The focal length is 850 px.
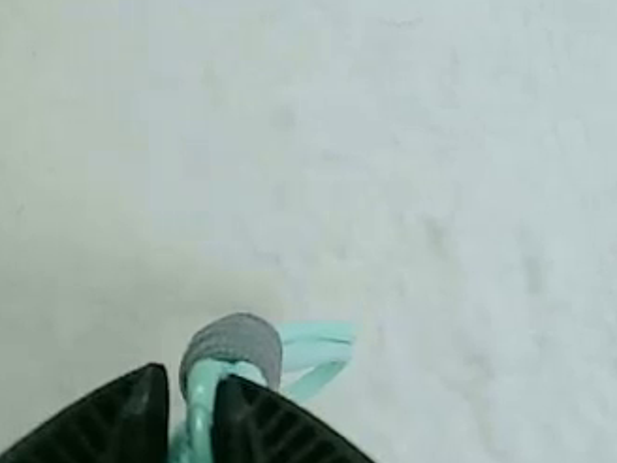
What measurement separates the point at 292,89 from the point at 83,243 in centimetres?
9.2

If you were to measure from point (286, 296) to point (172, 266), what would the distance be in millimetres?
42

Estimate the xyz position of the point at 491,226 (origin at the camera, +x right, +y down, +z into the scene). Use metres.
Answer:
(0.061, -0.001, 0.290)

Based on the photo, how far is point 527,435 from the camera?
0.28 meters

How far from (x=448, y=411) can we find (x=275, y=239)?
0.267 ft

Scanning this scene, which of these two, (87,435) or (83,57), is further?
(83,57)

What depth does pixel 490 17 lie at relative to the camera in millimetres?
296

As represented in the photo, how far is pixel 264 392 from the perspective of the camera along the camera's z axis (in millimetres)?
134

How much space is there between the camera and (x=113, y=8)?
305 mm

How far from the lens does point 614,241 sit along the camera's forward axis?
0.944 ft

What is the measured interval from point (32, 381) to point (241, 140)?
11.3 cm

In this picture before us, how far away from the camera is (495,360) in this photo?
0.941 ft

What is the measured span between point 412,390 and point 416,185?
0.07m

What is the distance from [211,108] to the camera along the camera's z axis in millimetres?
299

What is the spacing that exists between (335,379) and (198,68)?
119 mm

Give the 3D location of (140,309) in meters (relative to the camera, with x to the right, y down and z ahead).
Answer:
(-0.059, 0.027, 0.294)

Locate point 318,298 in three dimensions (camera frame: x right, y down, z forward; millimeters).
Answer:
(4, 23, 290)

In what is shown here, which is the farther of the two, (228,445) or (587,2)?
(587,2)

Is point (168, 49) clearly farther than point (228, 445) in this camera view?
Yes

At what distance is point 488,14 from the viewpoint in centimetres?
29.6

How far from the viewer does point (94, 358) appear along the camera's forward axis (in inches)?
11.53
